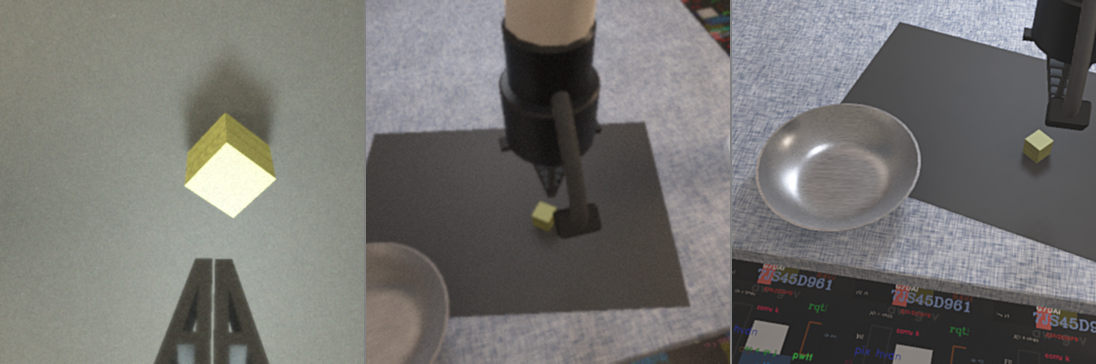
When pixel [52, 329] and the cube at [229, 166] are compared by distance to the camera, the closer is the cube at [229, 166].
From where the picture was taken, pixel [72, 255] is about 9.1 inches away.
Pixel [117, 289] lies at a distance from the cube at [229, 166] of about 4.3 inches.
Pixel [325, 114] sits 7.0 inches from the camera.
